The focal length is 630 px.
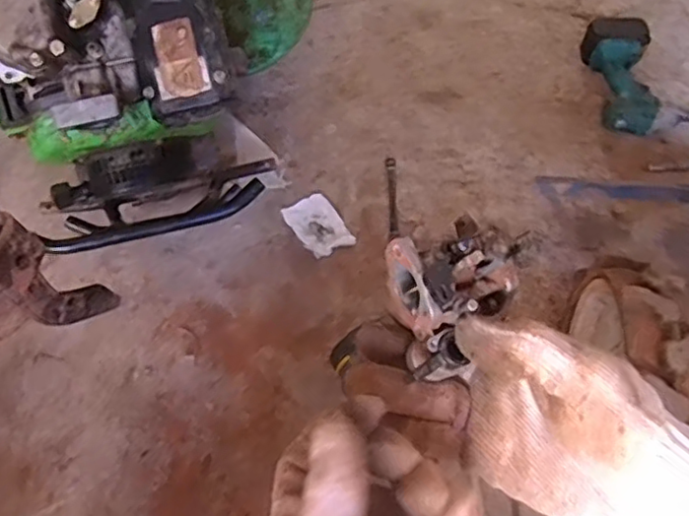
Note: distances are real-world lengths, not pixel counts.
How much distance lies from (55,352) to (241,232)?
0.35m

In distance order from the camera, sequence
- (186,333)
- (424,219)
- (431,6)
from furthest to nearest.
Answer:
(431,6) > (424,219) > (186,333)

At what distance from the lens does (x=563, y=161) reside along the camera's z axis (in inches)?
46.83

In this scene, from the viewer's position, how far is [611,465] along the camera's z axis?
28.9cm

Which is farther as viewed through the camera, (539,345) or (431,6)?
(431,6)

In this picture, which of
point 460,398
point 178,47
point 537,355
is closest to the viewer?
point 537,355

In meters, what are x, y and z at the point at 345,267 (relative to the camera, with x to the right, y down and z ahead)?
(0.001, 0.015, 1.029)

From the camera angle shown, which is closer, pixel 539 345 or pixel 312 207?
pixel 539 345

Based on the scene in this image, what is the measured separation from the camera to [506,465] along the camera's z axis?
1.076 ft

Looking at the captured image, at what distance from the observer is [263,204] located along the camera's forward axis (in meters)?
1.12

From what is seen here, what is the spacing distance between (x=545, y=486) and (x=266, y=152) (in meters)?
0.95

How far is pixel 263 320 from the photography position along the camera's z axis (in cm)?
99.4

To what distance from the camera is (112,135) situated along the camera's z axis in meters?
0.80

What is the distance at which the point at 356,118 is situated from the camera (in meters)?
1.25

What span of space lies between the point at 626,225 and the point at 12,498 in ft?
3.40

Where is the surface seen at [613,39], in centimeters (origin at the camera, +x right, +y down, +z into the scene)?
(54.9, -44.6, 128.5)

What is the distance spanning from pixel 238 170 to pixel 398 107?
0.38 metres

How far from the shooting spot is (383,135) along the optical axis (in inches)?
48.33

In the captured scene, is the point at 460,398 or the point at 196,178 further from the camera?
the point at 196,178

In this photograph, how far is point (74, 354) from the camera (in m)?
0.95

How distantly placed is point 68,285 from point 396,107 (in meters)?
0.70

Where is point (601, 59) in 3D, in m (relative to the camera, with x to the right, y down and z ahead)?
(0.527, -0.407, 1.289)

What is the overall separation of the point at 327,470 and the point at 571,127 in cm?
112.0
